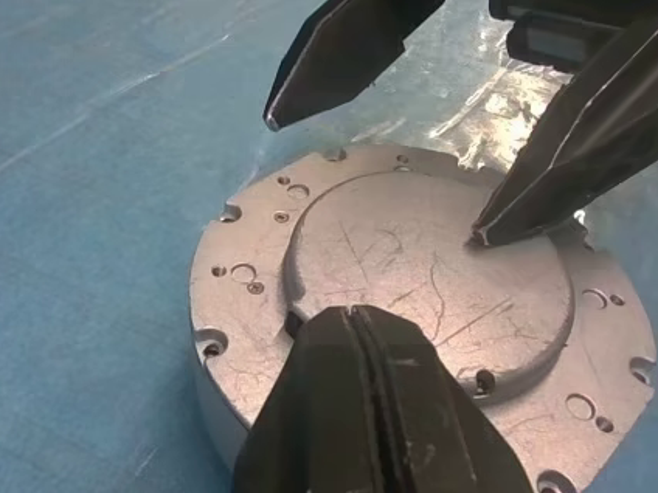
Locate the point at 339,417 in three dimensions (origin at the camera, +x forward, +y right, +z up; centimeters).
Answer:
(6.5, 0.1, -1.9)

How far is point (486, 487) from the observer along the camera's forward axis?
60mm

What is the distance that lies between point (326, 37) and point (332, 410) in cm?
12.7

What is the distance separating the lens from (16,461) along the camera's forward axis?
5.03 inches

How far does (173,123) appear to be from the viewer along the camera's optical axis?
0.228 m

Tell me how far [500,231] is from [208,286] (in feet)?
0.200

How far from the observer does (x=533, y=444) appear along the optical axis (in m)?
0.101

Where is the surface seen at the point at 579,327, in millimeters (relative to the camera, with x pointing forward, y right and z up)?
(120, 49, -16)

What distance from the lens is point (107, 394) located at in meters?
0.142

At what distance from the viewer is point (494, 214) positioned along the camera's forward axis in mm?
128

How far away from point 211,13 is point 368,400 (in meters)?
0.274

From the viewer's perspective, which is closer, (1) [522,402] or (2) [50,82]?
(1) [522,402]

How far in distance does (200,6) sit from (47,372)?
221mm

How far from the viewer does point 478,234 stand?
127mm

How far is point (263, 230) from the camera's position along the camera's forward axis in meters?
0.130

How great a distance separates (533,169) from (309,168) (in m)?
0.050

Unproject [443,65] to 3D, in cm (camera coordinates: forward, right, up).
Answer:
(28.8, 5.3, 8.4)

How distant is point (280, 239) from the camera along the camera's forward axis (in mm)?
129

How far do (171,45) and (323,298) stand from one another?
202 millimetres

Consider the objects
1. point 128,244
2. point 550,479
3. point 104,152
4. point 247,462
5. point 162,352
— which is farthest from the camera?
point 104,152

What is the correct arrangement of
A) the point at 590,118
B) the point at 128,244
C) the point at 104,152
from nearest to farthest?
the point at 590,118, the point at 128,244, the point at 104,152

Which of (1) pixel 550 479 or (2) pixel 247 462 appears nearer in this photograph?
(2) pixel 247 462

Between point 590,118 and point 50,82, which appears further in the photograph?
point 50,82
